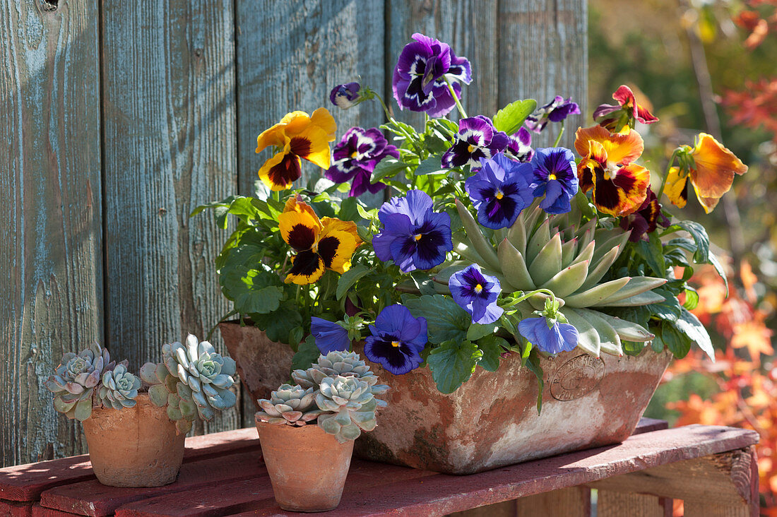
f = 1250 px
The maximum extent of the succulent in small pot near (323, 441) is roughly 11.9 centimeters.
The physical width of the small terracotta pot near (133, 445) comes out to 7.9 centimeters.
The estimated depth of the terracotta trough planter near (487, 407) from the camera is 96.6 centimeters.
